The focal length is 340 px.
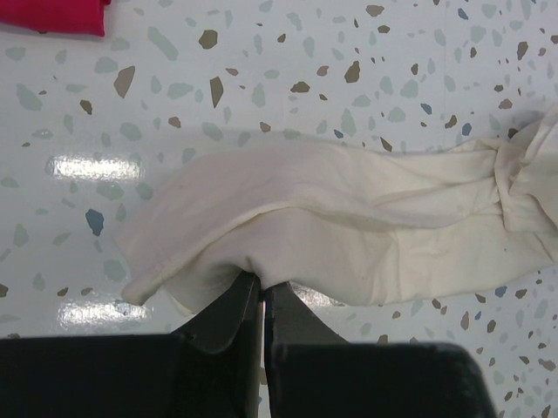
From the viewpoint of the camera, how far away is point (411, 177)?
34.0 centimetres

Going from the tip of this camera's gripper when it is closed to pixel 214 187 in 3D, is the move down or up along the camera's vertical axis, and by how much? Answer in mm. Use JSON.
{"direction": "up", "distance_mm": 44}

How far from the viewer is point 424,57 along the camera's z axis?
0.358 meters

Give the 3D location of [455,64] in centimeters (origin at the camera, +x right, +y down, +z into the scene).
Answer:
(18.8, -16.3, 37.0)

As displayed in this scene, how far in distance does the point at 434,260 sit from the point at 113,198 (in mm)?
311

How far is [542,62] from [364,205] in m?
0.311

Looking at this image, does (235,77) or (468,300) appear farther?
(468,300)

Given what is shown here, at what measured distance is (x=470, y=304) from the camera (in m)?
0.381

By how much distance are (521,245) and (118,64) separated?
0.439 metres

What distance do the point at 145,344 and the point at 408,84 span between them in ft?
1.244

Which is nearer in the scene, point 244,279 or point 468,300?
point 244,279

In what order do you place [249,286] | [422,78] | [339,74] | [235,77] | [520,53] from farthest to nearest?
[520,53] > [422,78] > [339,74] > [235,77] > [249,286]

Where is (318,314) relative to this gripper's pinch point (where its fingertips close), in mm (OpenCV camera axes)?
(41, 75, 179)

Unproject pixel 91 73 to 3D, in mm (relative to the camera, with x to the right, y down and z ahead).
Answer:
(-153, -110, 267)

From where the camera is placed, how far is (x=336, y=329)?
333mm

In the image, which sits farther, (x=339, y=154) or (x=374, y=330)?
(x=374, y=330)

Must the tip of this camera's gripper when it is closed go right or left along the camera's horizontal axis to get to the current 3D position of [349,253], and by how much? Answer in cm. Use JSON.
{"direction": "right", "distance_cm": 6.6}

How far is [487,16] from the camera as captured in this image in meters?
0.382

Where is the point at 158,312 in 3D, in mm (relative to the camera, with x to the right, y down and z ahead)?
(-107, 85, 285)

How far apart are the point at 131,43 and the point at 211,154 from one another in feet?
0.361

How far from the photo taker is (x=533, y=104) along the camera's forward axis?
404 millimetres

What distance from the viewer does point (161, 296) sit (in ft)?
0.935

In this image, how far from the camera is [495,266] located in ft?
1.204

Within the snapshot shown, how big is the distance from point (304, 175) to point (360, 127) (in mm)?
89

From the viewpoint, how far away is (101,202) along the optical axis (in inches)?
10.67

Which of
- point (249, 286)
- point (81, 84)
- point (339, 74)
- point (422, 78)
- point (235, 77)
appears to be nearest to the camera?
point (249, 286)

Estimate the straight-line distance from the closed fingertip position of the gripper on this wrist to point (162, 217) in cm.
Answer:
15.3
